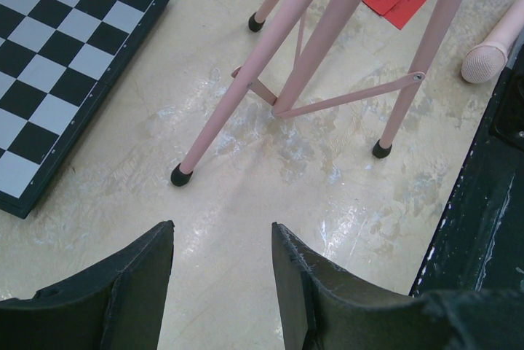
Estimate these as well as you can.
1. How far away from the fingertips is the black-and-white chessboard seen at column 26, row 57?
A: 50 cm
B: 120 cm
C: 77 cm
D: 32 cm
D: 32 cm
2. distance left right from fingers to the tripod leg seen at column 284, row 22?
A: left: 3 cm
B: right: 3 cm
B: right: 3 cm
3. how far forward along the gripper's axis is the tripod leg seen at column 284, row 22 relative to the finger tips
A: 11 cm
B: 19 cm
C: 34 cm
A: 11 cm
